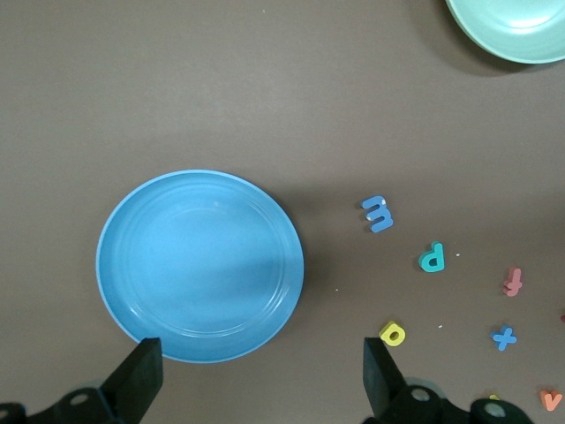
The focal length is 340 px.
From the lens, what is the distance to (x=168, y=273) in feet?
1.136

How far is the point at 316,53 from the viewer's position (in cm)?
32.4

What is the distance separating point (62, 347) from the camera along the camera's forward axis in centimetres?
35.9

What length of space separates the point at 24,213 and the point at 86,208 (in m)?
0.059

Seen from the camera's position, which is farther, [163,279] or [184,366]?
[184,366]

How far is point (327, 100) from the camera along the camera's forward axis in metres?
0.333

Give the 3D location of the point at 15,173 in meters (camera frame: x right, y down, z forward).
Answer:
(-0.257, -0.040, 0.323)

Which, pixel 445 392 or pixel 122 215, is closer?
pixel 122 215

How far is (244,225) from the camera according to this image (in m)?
0.343

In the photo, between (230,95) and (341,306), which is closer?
(230,95)

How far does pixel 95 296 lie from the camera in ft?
1.155

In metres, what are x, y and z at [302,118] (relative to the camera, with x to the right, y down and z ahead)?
(0.017, -0.095, 0.334)

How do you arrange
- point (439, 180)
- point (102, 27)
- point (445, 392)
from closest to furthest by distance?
1. point (102, 27)
2. point (439, 180)
3. point (445, 392)

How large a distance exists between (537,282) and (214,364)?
37.8 cm

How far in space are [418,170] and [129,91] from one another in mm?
295

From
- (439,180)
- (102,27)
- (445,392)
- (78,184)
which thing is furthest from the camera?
(445,392)

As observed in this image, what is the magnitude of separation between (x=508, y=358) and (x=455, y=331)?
0.259 feet

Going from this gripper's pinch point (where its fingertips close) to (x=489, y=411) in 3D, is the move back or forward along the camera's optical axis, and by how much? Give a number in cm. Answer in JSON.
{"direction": "back", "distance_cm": 6.9}

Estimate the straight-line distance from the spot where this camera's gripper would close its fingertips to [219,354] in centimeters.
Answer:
21.4

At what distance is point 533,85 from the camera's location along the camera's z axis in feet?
1.133

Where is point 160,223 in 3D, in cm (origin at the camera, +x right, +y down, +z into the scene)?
(-12.3, 0.8, 33.6)

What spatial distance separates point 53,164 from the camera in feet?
1.063

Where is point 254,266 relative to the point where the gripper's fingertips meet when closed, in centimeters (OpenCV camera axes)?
(-2.1, -1.0, 18.8)

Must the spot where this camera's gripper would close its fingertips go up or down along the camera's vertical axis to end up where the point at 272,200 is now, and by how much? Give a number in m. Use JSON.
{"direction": "up", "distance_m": 0.077}

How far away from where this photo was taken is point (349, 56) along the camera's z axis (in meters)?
0.327

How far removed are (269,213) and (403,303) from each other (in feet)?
0.606

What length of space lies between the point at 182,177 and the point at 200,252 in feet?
0.257
